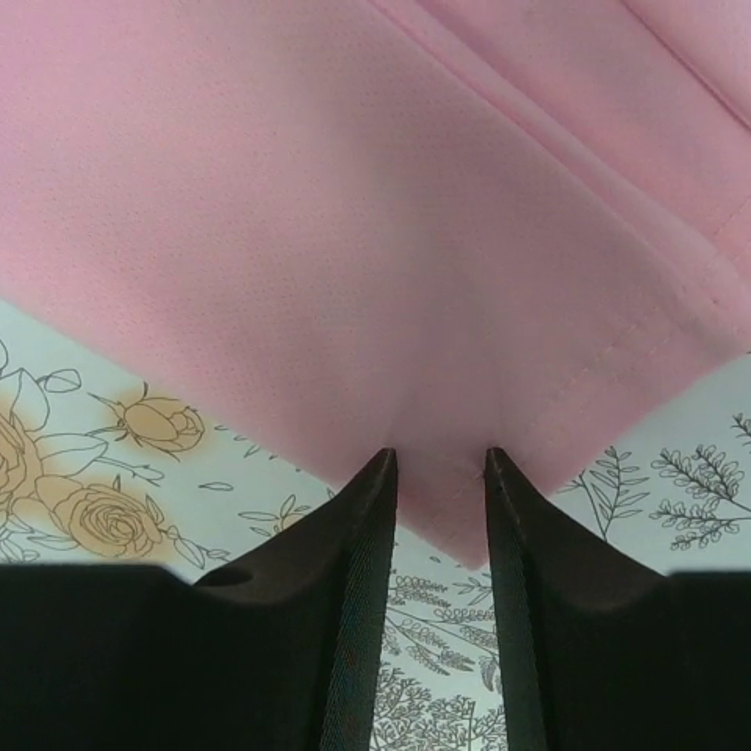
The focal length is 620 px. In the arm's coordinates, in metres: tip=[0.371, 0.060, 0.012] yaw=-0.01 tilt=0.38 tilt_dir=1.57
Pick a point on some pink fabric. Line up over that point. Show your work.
Pink fabric: pixel (441, 230)
Where the gripper would land: (439, 460)
Gap right in the image ≈ 0.000 m
Gap up in the image ≈ 0.055 m
Image right, in the arm's axes = (cos(yaw), sin(yaw)) = (cos(-0.01), sin(-0.01)) = (1.000, -0.010)
Image up, in the arm's axes = (-sin(yaw), cos(yaw)) = (0.010, 1.000)
Move = gap right × image right + gap up × image up = 0.000 × (1.000, -0.010) + 0.055 × (0.010, 1.000) = (0.001, 0.055) m
Goal = tip + move = (0.371, 0.060) + (0.001, 0.055) = (0.372, 0.115) m
Length of the move = √(0.001² + 0.055²) = 0.055 m
Lined up before the move (within 0.02 m)? 0.055 ≥ 0.02, so no
